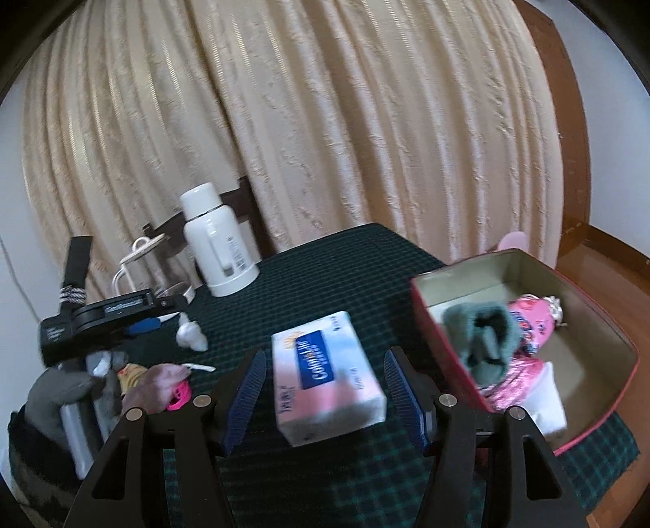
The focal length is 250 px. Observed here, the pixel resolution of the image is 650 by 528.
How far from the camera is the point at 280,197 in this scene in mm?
696

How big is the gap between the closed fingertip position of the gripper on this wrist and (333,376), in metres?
0.083

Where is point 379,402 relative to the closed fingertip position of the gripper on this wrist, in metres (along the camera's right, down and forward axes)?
(0.042, 0.057, 0.054)

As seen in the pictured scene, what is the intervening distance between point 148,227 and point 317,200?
58.1 cm

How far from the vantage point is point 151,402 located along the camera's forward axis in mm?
241

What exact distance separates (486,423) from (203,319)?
499mm

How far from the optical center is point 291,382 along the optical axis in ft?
0.691

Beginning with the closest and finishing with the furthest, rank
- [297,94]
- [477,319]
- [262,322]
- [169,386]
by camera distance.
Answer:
[477,319]
[169,386]
[262,322]
[297,94]

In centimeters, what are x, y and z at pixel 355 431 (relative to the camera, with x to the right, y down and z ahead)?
(2.7, 13.3, 20.0)

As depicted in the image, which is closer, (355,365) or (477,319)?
(477,319)

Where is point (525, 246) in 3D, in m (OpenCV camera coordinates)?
(0.896, -0.176, 0.853)

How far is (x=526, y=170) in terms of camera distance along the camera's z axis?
2.492 feet

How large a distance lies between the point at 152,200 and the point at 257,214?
14.95 inches

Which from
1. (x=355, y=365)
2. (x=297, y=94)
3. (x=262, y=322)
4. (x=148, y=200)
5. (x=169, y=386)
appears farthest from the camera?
(x=148, y=200)

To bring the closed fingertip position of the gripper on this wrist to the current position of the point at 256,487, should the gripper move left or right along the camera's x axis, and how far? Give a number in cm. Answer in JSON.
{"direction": "left", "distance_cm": 6.5}

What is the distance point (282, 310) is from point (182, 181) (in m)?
0.583

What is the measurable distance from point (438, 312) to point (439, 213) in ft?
1.929

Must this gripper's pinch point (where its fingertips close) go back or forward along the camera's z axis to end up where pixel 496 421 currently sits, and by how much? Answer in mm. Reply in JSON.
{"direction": "back", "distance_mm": 67}

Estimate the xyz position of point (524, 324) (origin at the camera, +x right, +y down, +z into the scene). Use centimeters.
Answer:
(19.0, 3.7, 18.3)

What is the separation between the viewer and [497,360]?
151mm

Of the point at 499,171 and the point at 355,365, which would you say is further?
the point at 499,171

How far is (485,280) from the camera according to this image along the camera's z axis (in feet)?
0.984

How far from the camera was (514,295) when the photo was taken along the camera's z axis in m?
0.276

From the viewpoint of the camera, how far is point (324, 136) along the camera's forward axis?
0.607m

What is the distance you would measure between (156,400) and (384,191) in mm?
748

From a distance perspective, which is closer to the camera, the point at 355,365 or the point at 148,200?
the point at 355,365

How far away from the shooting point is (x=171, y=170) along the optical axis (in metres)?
0.615
